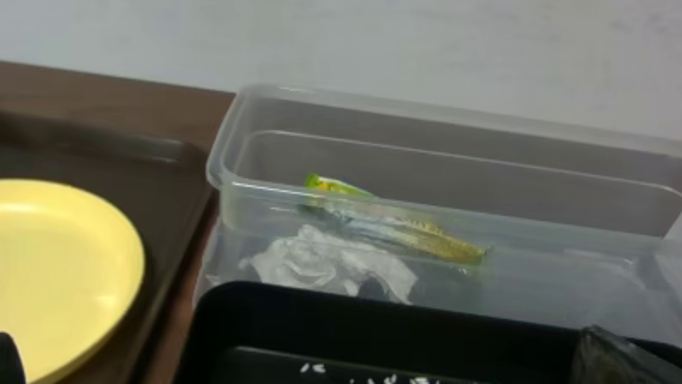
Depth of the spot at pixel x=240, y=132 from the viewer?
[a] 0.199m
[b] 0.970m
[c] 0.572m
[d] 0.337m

d

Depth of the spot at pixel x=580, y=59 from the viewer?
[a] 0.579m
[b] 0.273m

a

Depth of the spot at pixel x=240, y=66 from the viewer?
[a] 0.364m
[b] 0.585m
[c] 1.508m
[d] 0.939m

b

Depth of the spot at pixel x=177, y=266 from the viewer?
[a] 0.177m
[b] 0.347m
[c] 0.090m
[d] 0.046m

b

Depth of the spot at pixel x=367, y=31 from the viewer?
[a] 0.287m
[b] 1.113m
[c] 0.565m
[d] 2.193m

c

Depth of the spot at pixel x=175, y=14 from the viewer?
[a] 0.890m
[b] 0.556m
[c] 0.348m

b

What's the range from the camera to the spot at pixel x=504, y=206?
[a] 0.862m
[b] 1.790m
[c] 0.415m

c

